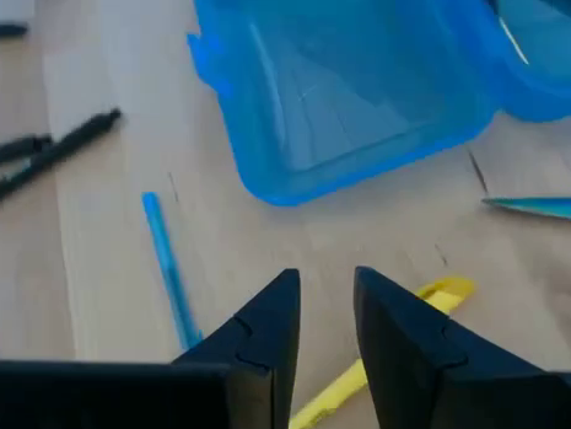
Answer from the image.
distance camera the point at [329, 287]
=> 20.5 centimetres
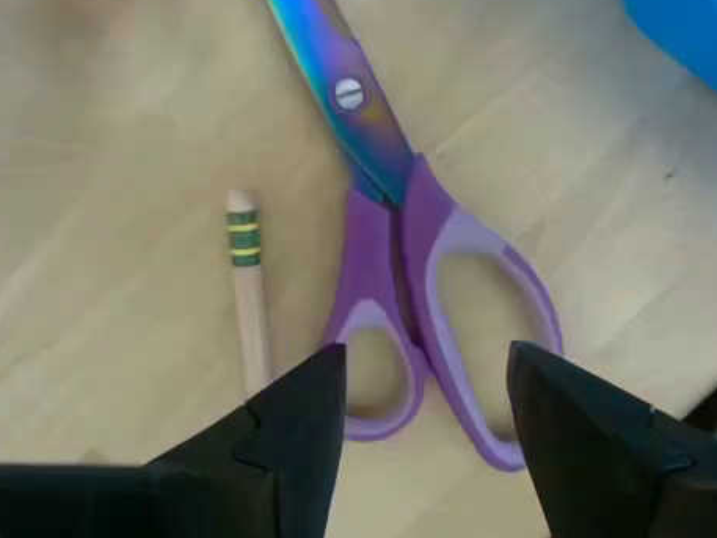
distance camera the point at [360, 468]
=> 16.2 centimetres
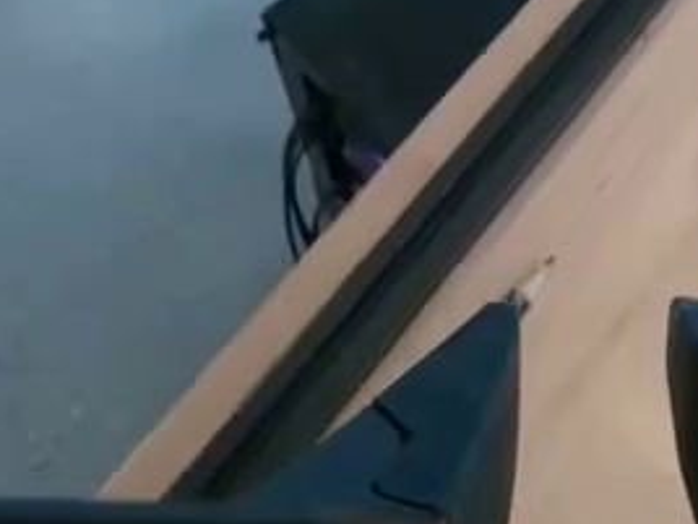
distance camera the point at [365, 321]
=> 25.4 centimetres
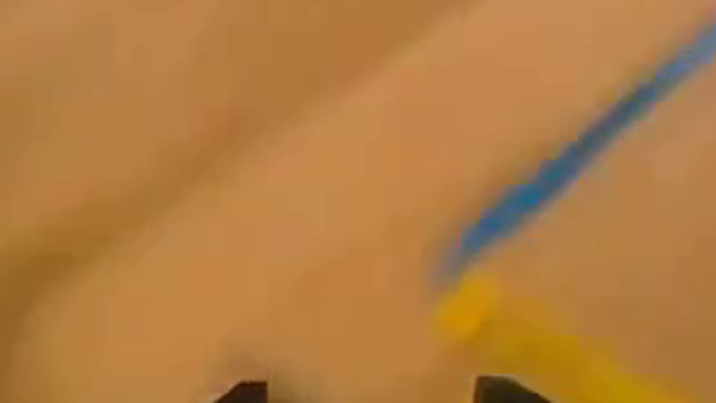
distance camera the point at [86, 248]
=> 25.2 centimetres
